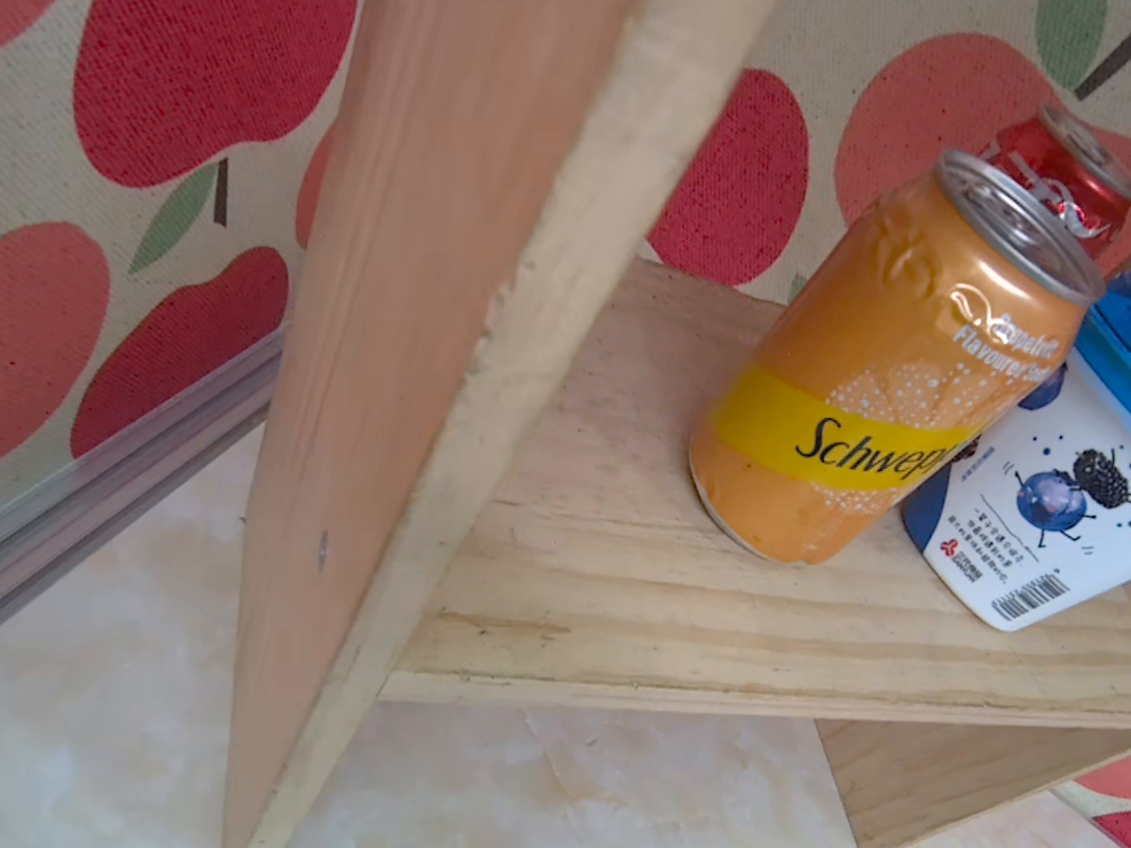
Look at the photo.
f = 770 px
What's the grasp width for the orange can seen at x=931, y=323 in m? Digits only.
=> 0.062
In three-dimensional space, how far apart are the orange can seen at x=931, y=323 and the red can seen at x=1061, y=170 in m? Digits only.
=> 0.176
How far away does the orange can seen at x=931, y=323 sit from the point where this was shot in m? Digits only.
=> 0.196
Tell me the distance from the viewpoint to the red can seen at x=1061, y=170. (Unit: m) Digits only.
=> 0.307
